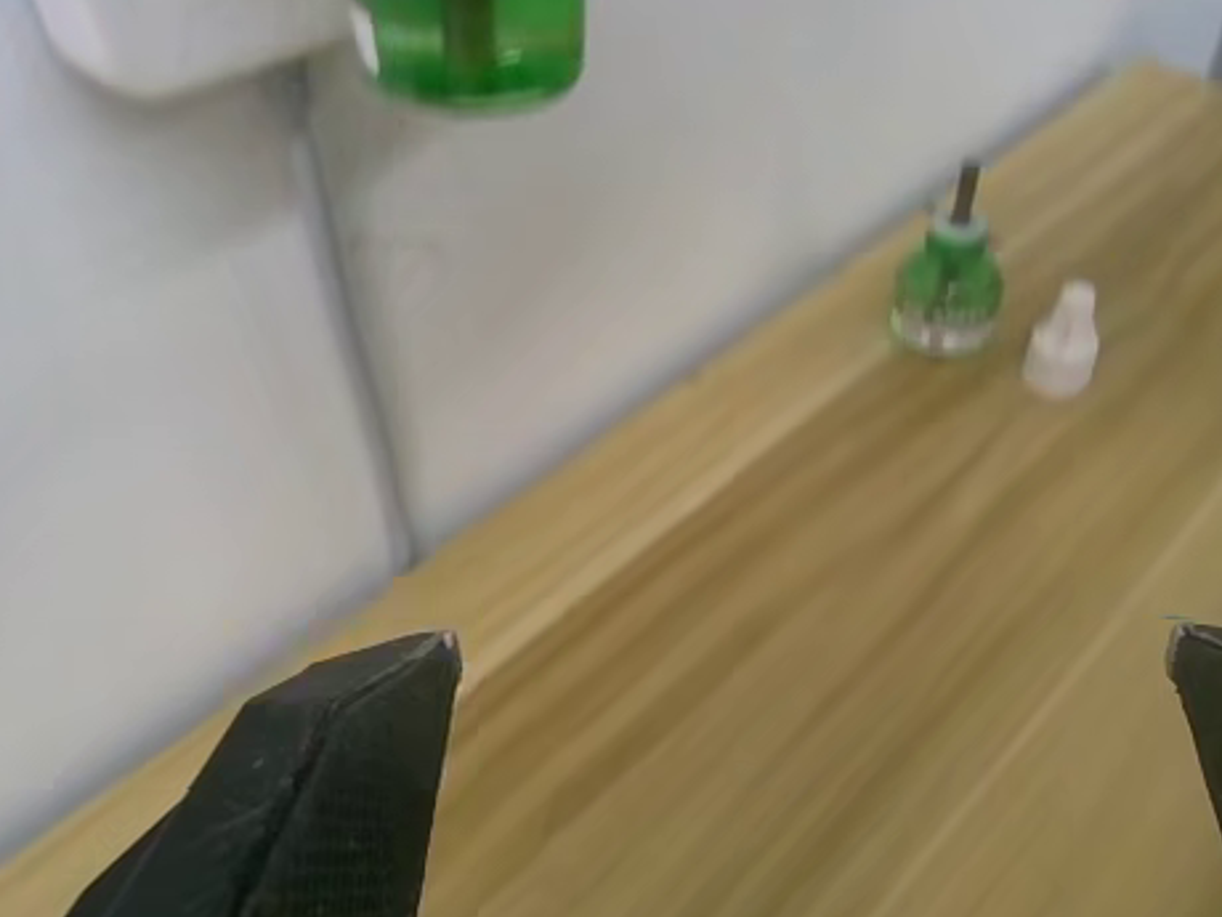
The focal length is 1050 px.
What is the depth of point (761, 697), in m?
0.325
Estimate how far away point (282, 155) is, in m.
0.248
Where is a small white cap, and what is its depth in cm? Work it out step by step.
Location: (1061, 338)
Edge pixels: (1050, 400), (1080, 279)
Size in pixels = sqrt((1080 - 1050)**2 + (400 - 279)**2) = 125 px
Actual size ~ 4.8 cm
Depth = focal length * actual size / size in pixels = 1050 * 4.8 / 125 = 40.3 cm
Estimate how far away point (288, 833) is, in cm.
6.6
